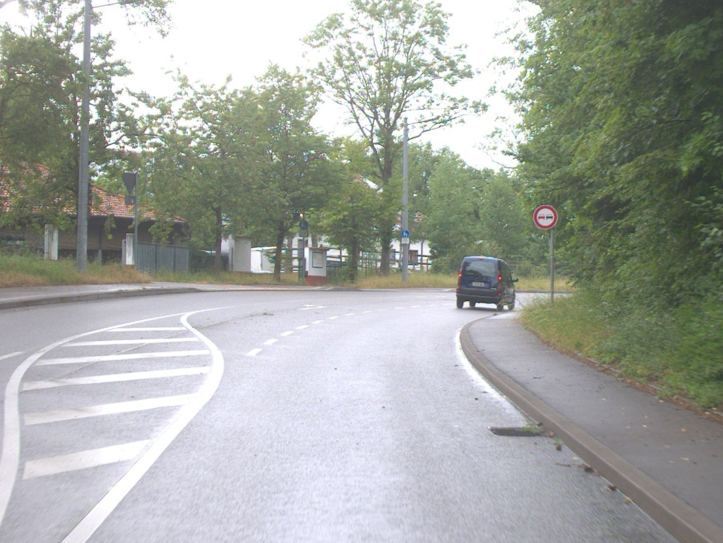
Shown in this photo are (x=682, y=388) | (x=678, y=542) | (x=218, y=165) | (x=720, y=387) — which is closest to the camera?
(x=678, y=542)

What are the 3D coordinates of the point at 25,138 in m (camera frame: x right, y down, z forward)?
(-9.52, -3.75, 46.14)

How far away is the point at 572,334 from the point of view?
26.2m

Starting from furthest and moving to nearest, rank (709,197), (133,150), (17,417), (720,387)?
(133,150), (709,197), (720,387), (17,417)

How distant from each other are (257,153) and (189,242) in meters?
9.37

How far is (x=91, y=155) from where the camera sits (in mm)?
51884

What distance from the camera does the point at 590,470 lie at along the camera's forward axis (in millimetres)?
11527

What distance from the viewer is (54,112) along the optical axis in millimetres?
45779

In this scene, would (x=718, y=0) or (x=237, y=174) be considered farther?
(x=237, y=174)

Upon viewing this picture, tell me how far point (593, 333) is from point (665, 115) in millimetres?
4472

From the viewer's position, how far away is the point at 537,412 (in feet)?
51.5

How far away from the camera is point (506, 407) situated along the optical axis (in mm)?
16500

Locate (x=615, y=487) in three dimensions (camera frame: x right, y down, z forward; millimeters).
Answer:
(1690, 1427, 10773)

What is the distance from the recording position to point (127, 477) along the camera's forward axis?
1066cm

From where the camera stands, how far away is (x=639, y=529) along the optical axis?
352 inches

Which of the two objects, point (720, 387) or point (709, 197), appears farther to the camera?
point (709, 197)

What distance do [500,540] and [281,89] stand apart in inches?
2469

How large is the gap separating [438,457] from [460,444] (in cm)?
90

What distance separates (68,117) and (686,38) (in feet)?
98.3

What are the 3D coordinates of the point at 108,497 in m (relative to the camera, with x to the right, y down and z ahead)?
(-1.54, 1.36, 9.86)

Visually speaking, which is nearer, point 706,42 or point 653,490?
point 653,490

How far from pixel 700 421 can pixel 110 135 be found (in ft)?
128

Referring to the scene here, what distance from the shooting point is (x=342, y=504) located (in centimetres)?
979
